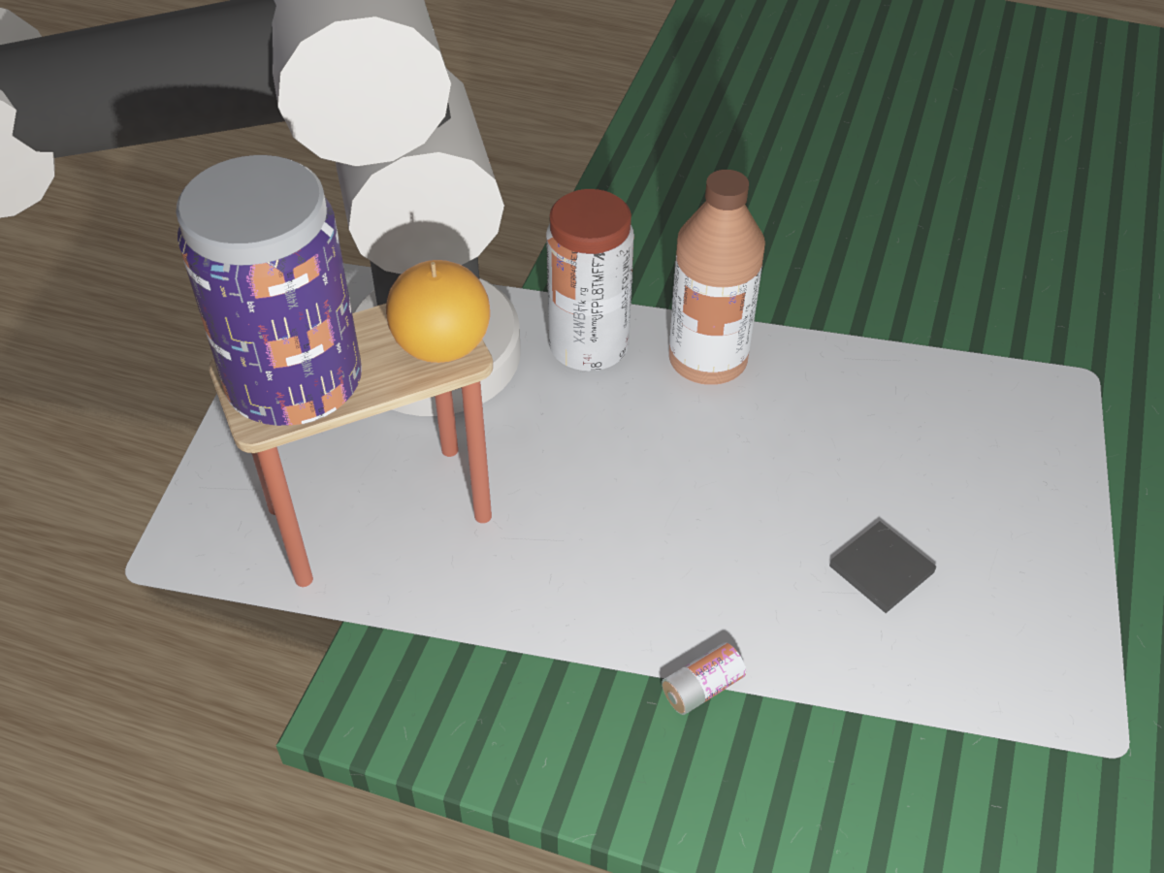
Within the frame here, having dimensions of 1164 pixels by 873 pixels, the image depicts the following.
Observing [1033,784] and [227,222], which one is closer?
[227,222]

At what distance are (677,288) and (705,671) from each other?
30.4 cm

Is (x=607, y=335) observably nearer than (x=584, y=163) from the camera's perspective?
Yes

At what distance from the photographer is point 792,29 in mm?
1360

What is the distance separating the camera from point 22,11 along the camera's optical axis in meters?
2.63

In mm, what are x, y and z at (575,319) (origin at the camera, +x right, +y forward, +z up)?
(-5, 986, 90)

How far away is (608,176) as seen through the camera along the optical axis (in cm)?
119.8

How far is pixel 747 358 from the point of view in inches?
40.61

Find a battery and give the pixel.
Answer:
[703,678]

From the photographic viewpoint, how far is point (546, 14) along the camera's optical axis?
2.62 meters

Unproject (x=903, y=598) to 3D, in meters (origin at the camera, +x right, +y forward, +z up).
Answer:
(0.224, 0.893, -0.112)

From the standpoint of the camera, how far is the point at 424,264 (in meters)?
0.80

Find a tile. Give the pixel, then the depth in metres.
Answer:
(883, 566), 0.902 metres

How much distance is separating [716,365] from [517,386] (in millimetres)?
159

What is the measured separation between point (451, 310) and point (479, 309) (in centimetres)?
2.0

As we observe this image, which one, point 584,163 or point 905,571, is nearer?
point 905,571

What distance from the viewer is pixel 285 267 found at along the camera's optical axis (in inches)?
27.19

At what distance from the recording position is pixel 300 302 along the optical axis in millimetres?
711

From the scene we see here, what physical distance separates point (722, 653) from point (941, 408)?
30.6 cm
